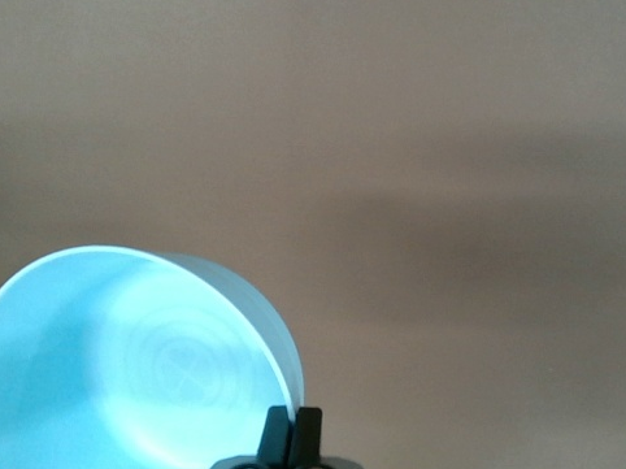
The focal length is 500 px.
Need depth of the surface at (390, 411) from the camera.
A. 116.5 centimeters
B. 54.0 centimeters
B
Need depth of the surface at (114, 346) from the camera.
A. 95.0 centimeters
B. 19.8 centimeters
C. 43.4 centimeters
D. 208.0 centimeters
B
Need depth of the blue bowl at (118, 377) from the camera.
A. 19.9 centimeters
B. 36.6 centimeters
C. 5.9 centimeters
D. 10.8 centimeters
A
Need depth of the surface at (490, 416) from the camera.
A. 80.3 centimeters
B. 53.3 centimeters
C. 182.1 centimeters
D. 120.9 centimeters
B
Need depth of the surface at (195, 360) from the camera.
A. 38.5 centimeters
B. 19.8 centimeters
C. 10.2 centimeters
B
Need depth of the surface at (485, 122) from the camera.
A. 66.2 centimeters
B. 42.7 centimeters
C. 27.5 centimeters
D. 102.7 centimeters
B
